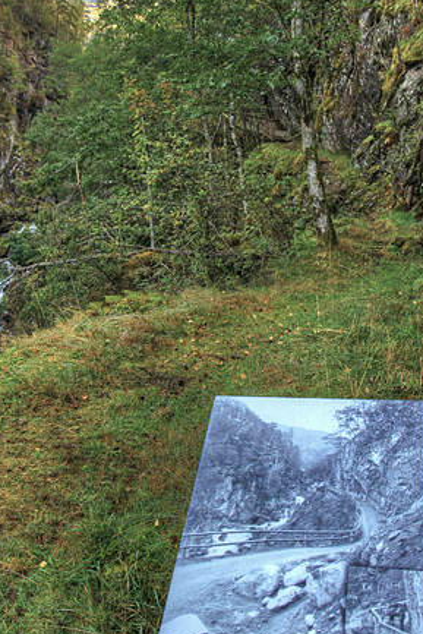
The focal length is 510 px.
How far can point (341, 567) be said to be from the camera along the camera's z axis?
1.81m

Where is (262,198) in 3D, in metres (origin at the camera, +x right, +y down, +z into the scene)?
(0.93, -2.16, 9.19)

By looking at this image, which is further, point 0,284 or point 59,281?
point 59,281

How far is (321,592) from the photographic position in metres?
1.76

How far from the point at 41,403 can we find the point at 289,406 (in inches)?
135

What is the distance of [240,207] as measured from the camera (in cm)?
955

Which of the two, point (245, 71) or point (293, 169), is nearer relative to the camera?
point (245, 71)

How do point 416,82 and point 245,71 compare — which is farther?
point 416,82

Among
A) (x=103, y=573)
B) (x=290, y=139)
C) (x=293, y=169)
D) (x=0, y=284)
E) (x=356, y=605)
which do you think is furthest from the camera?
(x=290, y=139)

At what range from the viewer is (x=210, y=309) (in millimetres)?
7063

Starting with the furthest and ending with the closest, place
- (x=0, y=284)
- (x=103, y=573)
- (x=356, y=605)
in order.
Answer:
(x=0, y=284)
(x=103, y=573)
(x=356, y=605)

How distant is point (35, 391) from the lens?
536 centimetres

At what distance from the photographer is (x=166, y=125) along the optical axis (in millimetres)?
10790

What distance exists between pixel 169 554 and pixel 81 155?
22.6 feet

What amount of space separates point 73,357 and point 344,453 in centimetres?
437

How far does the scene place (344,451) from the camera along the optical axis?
219 cm

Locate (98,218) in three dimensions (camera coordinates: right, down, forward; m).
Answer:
(-2.17, -1.90, 9.76)

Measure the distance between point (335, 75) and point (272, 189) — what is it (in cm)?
485

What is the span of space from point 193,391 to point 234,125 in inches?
438

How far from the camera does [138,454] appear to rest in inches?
166

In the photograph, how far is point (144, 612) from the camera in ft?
9.44

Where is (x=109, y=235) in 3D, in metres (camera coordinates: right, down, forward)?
(-1.81, -1.46, 8.95)

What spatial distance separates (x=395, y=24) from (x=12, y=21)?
44.7 metres
